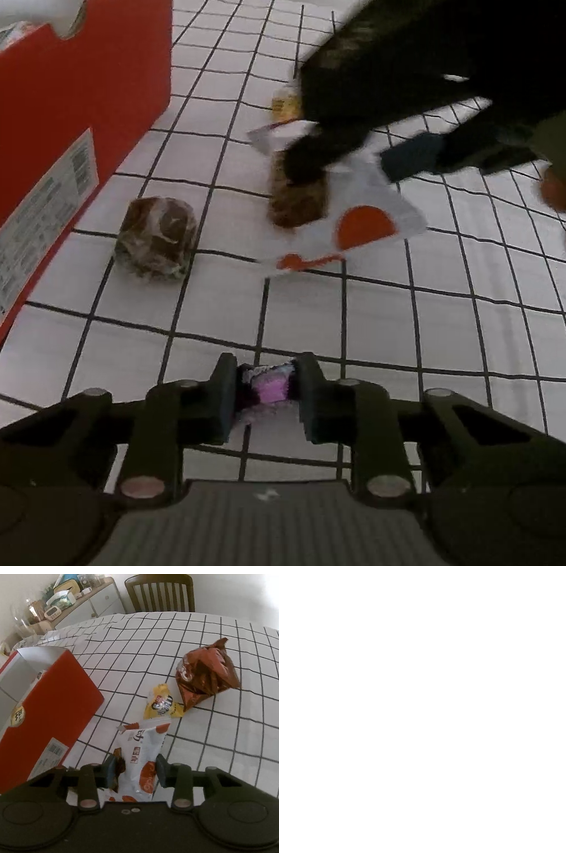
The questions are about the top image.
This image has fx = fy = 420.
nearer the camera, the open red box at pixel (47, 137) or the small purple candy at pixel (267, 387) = small purple candy
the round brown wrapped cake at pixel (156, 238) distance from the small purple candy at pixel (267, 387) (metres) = 0.08
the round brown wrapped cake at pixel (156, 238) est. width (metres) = 0.03
